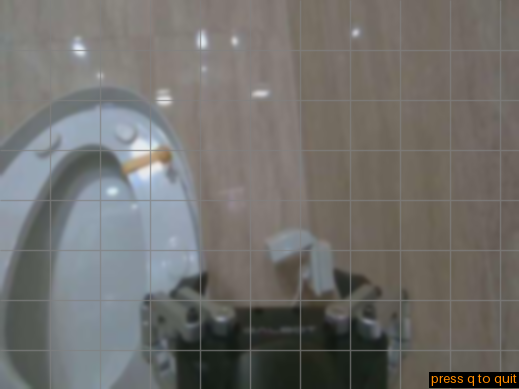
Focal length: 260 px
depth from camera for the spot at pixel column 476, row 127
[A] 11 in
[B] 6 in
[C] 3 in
A
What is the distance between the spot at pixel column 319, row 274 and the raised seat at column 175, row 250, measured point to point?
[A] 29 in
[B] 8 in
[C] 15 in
C
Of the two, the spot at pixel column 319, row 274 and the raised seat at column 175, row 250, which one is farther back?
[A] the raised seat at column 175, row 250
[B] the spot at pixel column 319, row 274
B
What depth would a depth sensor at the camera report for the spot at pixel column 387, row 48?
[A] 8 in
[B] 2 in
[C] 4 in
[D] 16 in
D
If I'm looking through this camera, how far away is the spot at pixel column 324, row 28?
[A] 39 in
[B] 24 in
B
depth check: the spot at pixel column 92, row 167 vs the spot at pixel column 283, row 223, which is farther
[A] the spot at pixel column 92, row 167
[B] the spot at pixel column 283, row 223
B
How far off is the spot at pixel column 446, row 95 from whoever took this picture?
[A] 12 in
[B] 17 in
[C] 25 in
A
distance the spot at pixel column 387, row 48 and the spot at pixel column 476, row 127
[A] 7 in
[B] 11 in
A
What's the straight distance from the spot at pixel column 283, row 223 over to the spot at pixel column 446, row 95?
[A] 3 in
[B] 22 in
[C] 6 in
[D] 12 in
B
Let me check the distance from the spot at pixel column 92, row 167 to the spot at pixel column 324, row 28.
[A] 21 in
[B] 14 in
A
